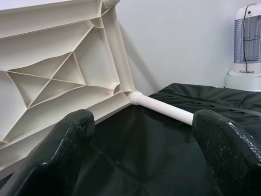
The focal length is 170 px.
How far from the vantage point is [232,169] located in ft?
0.21

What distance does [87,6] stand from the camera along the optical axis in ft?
1.43

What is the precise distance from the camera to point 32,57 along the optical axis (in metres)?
0.39

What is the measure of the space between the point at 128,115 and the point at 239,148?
0.46 m

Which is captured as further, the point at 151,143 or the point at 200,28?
the point at 200,28

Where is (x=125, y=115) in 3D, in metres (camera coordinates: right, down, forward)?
(-0.020, 0.057, 0.516)

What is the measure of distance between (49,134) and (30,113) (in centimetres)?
40.2

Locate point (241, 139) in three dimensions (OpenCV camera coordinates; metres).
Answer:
(0.042, 0.017, 0.064)

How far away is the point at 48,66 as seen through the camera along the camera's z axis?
0.41 m

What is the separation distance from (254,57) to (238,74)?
0.15 m

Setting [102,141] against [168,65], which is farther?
[168,65]

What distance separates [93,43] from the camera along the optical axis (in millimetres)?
471

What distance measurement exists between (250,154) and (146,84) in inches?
25.19

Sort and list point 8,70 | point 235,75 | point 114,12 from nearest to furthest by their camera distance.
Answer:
point 8,70, point 114,12, point 235,75

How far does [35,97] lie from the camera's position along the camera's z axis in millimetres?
408

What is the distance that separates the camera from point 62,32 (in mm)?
419

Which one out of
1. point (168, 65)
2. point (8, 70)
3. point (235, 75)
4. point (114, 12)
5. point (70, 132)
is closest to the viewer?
point (70, 132)

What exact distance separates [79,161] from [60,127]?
0.02 m

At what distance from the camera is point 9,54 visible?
0.37m

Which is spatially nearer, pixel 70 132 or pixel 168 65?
pixel 70 132

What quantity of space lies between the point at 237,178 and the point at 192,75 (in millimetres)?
839

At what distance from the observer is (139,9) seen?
1.991 feet

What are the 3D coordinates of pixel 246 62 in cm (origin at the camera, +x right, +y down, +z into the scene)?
(79.2, -23.7, 114.4)
